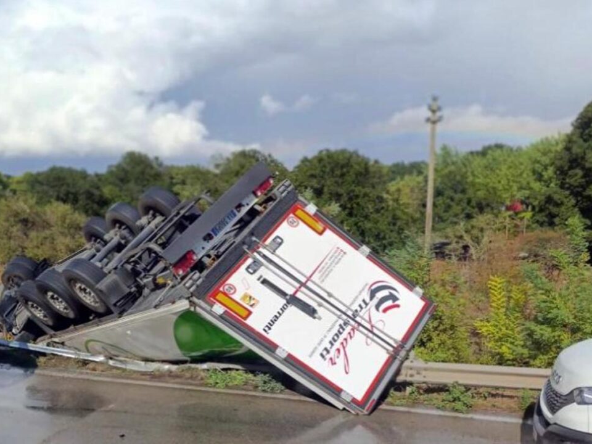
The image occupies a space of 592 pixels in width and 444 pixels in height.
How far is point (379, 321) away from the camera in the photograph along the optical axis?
7160 mm

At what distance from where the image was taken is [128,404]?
24.3ft

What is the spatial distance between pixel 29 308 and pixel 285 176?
669 cm

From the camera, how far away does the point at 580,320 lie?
7.54 meters

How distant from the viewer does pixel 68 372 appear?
8.71 metres

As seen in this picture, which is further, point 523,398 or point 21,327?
point 21,327

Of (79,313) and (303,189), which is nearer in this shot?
(79,313)

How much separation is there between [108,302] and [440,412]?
3965 millimetres

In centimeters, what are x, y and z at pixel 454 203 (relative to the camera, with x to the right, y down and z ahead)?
(888, -102, 3746)

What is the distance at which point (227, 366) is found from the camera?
820cm

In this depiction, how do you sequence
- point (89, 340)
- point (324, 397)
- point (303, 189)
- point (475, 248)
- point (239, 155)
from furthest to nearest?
1. point (239, 155)
2. point (303, 189)
3. point (475, 248)
4. point (89, 340)
5. point (324, 397)

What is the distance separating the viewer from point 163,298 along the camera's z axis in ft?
24.0

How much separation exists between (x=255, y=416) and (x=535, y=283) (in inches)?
144

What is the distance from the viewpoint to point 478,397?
7.32 metres

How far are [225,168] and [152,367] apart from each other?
62.0 ft

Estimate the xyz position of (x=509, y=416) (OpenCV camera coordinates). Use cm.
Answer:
(215, 197, 678)

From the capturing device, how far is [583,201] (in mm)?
24178

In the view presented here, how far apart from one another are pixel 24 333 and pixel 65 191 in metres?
28.2

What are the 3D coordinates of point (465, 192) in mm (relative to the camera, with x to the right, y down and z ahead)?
(10171, -1761, 40255)

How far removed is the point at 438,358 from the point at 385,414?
149cm

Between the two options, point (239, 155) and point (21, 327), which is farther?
point (239, 155)

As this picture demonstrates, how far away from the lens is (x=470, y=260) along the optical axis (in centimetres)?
1134

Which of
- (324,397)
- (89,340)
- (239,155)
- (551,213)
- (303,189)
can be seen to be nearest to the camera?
(324,397)
